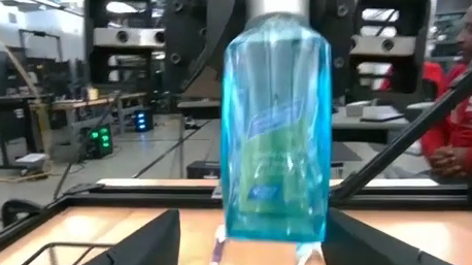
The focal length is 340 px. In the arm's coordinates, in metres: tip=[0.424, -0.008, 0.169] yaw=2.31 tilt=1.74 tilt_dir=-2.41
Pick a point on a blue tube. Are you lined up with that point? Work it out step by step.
Blue tube: at (276, 128)
Going straight down, the gripper lands at: (246, 220)
Gap right in the picture ~ 0.010 m
Gap up in the picture ~ -0.002 m
Picture right, in the arm's axes = (cos(yaw), sin(yaw)) = (cos(2.31), sin(2.31)) = (-0.674, 0.739)
Picture up, in the arm's axes = (-sin(yaw), cos(yaw)) = (-0.739, -0.674)
Move = gap right * picture right + gap up * picture up = 0.010 * (-0.674, 0.739) + (-0.002) * (-0.739, -0.674) = (-0.005, 0.009) m
Goal = tip + move = (0.424, -0.008) + (-0.005, 0.009) = (0.419, 0.001) m
Length of the move = sqrt((-0.005)**2 + 0.009**2) = 0.010 m
Lined up (within 0.02 m)? 0.010 < 0.02, so yes
